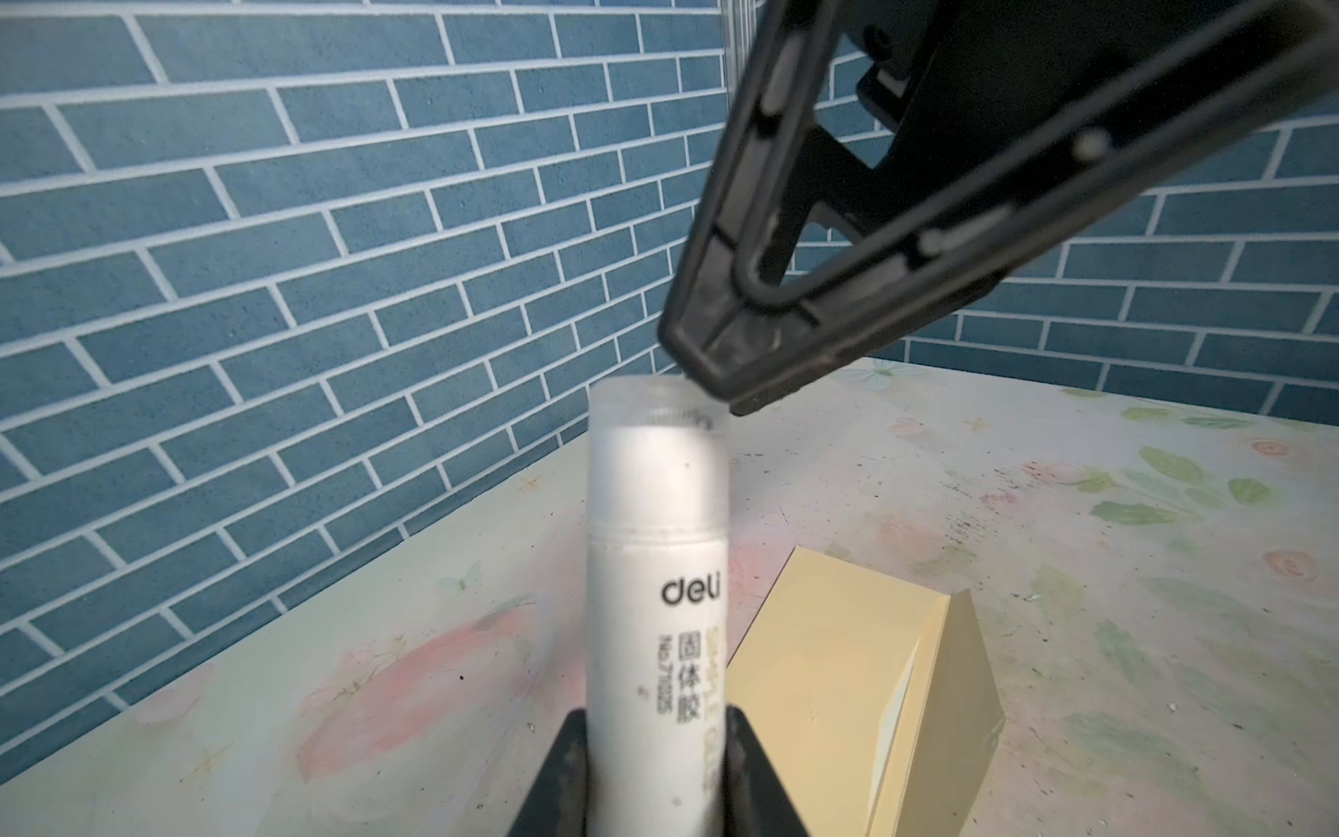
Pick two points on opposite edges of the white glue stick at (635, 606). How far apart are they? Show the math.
Physical size ≈ 2.3 cm
Edge pixels: (586, 606), (726, 606)
Apparent size = 726 − 586 = 140 px
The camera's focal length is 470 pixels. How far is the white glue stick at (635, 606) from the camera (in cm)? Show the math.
Distance = focal length × physical size / apparent size = 470 × 2.3 / 140 = 7.7 cm
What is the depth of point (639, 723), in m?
0.07
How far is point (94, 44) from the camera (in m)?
0.31
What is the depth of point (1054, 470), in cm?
42.0
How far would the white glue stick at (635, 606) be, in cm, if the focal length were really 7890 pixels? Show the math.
Distance = focal length × physical size / apparent size = 7890 × 2.3 / 140 = 129.6 cm
